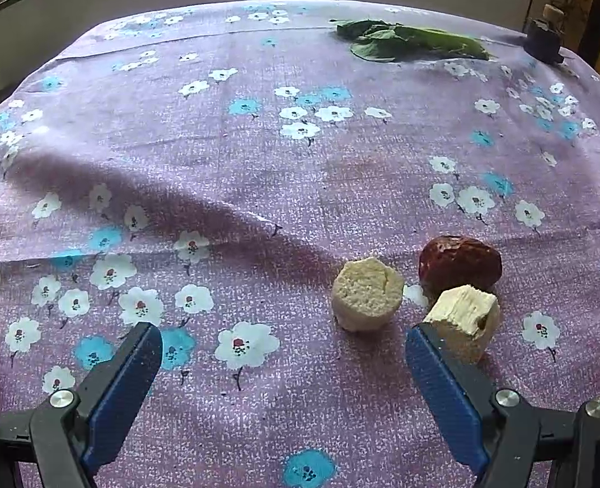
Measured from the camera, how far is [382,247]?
6.98 inches

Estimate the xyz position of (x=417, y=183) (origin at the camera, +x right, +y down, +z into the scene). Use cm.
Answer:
(7.4, -3.7, 20.5)

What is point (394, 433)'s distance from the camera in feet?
0.408

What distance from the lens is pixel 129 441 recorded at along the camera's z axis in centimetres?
11.9

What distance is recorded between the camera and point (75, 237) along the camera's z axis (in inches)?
7.09

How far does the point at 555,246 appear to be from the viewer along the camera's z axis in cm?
17.9

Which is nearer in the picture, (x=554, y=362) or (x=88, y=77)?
(x=554, y=362)

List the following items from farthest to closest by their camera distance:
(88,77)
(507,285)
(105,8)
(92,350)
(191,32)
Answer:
(105,8)
(191,32)
(88,77)
(507,285)
(92,350)

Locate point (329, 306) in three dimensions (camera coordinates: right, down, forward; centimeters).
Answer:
(1.4, 2.9, 15.8)

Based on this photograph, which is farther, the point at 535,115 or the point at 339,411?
the point at 535,115

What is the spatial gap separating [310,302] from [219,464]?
0.084 meters

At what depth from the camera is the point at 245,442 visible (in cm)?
12.2

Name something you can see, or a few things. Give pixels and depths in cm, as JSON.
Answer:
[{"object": "dark red date", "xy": [459, 265], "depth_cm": 14.7}, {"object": "small dark jar", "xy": [544, 36], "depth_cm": 34.6}]

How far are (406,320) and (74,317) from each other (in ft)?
0.552

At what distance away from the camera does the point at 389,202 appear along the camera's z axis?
0.645ft

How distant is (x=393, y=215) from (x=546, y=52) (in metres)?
0.454

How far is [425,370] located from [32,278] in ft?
0.689

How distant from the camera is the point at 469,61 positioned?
30.9 centimetres
